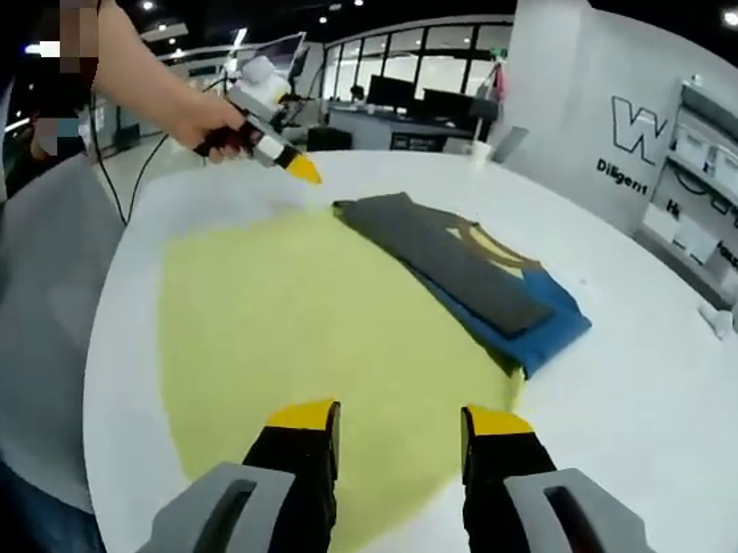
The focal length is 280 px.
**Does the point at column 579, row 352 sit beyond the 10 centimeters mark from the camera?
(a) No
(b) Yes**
b

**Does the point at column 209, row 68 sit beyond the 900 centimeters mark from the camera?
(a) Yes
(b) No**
b

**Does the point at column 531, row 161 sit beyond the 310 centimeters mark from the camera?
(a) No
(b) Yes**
a

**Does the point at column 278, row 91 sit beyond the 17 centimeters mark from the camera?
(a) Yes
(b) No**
a

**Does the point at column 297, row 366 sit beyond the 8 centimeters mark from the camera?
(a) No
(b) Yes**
b

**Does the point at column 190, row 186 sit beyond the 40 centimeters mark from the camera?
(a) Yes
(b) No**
a

